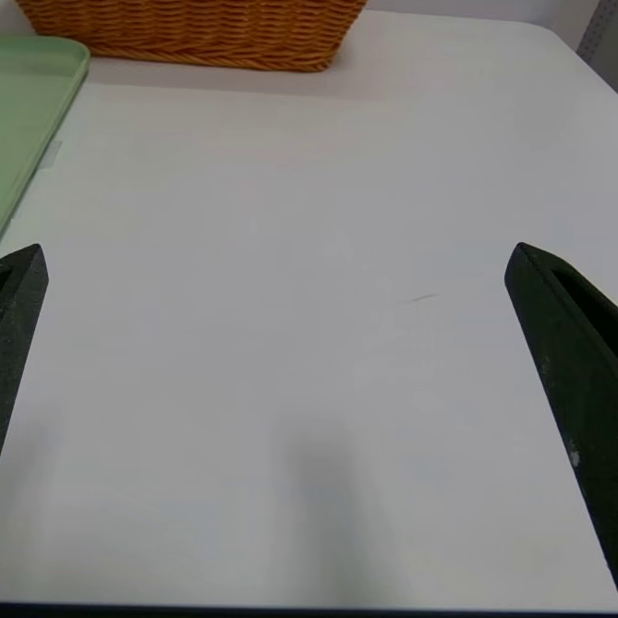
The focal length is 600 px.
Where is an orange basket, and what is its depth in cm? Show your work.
Pixel: (191, 8)
Edge pixels: (23, 12), (360, 12)
Apparent span = 360 − 23 = 337 px
True span ≈ 24.0 cm
Depth = focal length × true span ÷ apparent span = 600 × 24.0 ÷ 337 = 42.7 cm
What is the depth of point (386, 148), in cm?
37.1
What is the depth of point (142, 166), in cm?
34.1
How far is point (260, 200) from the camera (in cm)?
32.2
